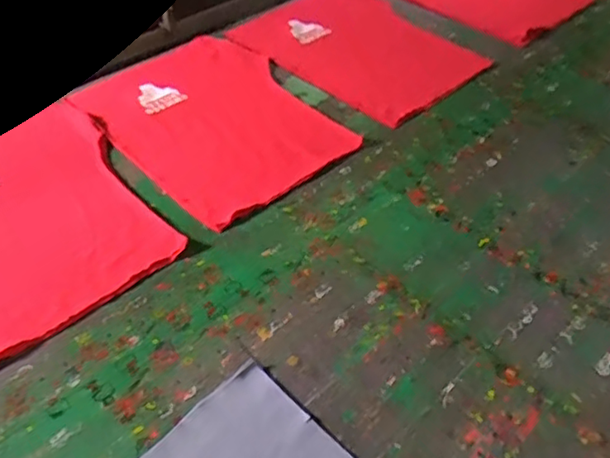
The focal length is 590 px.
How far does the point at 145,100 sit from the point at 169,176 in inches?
7.95

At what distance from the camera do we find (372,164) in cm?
93.2

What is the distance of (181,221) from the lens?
84.0 cm

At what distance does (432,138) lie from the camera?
3.172ft

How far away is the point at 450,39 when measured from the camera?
117.8 centimetres

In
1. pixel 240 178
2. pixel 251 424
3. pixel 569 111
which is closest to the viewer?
pixel 251 424

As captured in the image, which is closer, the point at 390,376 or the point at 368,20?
the point at 390,376

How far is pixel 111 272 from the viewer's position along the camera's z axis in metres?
0.780

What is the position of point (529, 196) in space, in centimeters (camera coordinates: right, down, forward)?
(32.6, -4.7, 86.3)

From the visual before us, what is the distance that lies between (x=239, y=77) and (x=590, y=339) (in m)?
0.726

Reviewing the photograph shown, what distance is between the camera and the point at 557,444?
0.613m

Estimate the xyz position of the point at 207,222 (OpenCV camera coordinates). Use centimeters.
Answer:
(-13.9, -0.9, 84.1)

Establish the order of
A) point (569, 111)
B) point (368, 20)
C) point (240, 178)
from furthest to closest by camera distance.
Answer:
point (368, 20) > point (569, 111) > point (240, 178)

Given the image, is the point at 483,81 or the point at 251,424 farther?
the point at 483,81

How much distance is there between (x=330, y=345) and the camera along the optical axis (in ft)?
2.302

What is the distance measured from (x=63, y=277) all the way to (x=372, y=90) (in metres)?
0.605

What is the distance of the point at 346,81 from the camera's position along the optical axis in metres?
1.102

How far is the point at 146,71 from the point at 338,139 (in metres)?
0.394

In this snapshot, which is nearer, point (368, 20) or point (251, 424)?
point (251, 424)

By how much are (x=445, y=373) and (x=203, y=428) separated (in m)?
0.273

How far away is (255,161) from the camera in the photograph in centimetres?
93.1

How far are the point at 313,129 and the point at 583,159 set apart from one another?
43.4 centimetres

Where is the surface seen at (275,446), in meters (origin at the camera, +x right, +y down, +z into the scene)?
(-0.030, 0.222, 0.608)
